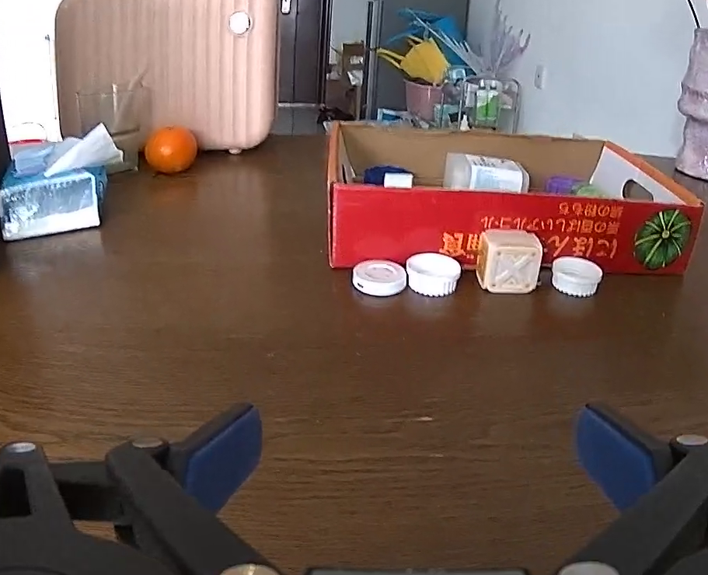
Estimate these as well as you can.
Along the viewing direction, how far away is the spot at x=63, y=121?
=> Approx. 0.672 meters.
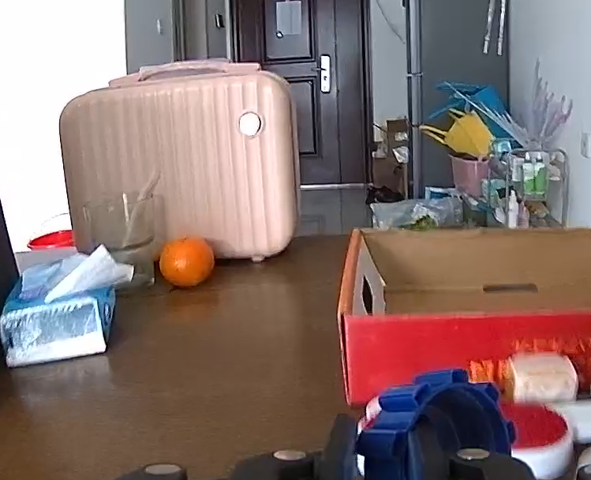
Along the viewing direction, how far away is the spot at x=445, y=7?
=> Approx. 2.954 meters.
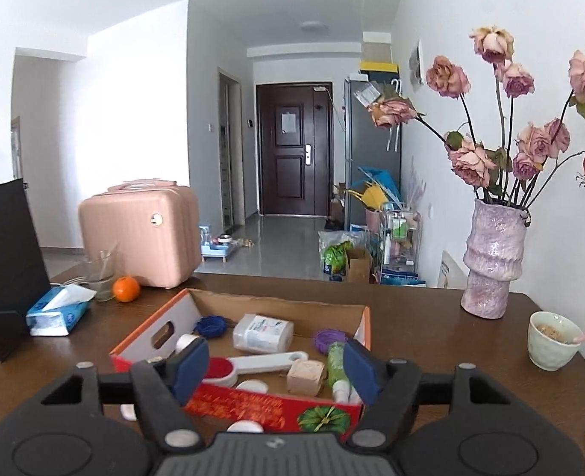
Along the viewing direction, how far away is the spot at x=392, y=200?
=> Approx. 2.479 meters.
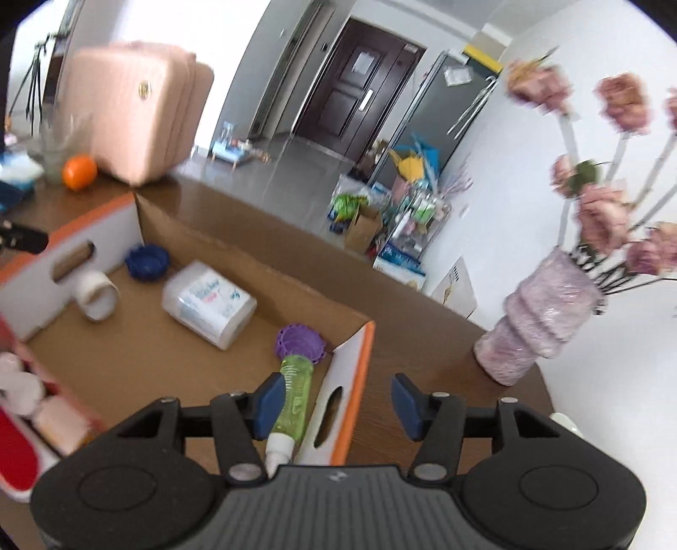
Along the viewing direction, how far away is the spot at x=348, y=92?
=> Approx. 3.673 meters.
